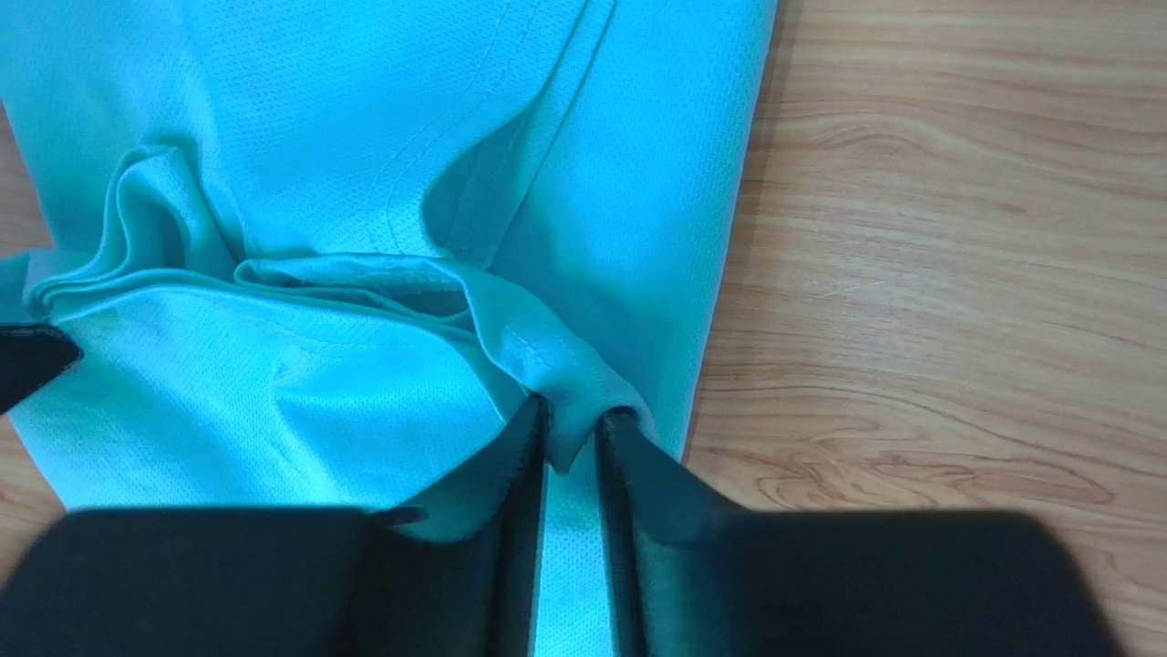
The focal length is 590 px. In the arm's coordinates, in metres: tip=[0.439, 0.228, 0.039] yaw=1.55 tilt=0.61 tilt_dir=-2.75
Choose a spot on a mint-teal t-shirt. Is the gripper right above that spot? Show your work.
Mint-teal t-shirt: at (342, 398)
Spot straight below the gripper: (573, 394)
Offset right in the image ~ -0.068 m
Offset up in the image ~ -0.008 m
Image right, in the arm's axes = (cos(yaw), sin(yaw)) = (cos(1.55), sin(1.55)) = (0.021, 1.000)
Image up, in the arm's axes = (-sin(yaw), cos(yaw)) = (-1.000, 0.021)
Move = offset right * image right + offset up * image up = -0.068 * (0.021, 1.000) + (-0.008) * (-1.000, 0.021) = (0.007, -0.068) m
Target = tip + move = (0.439, 0.228) + (0.007, -0.068) = (0.446, 0.160) m
Distance to move = sqrt(0.007**2 + (-0.068)**2) = 0.068 m
Lined up (within 0.02 m)? 0.068 >= 0.02, so no
